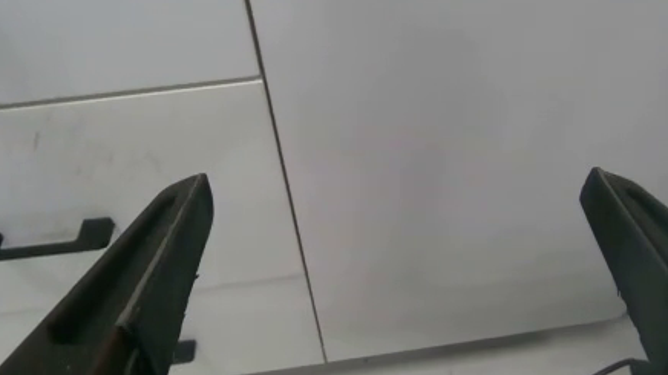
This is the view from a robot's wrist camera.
**How far away from the viewer does point (x=305, y=276) sit?
A: 19 in
B: 80 in
C: 31 in
D: 50 in**
A

**Compare the depth of point (x=573, y=219) and the closed door @ (x=489, y=159); which is closer to the camera?
A: the closed door @ (x=489, y=159)
B: point (x=573, y=219)**
A

**camera to point (x=487, y=49) longer than camera to the drawer handle @ (x=37, y=250)?
A: Yes
B: No**
B

**what's the real distance the closed door @ (x=489, y=159) to the drawer handle @ (x=37, y=250)
A: 22 in
B: 14 in
C: 57 in
D: 35 in**
B

**How far is point (x=648, y=294) from where the picture was taken? No need to be exact.**
4 in

**Depth reading at point (x=98, y=208)?
A: 21 in
B: 15 in**
B

**Guess how far point (x=345, y=184) is from the lens.
A: 30 in
B: 15 in**
B

**Compute the norm of the vector from point (x=98, y=208) to point (x=487, y=49).
A: 12 in
B: 17 in**
A

